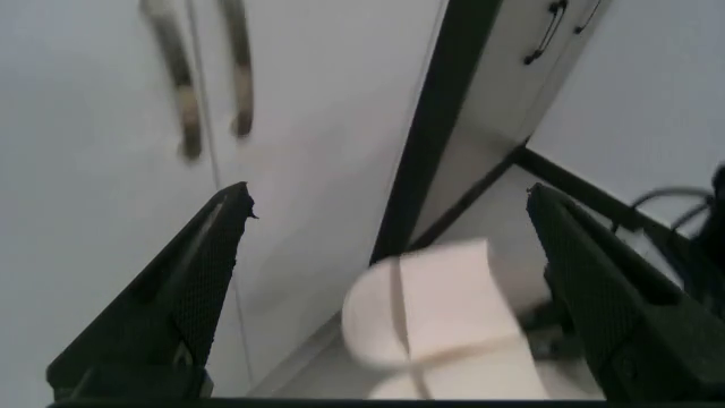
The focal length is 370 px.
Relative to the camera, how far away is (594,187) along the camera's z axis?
1.189 m
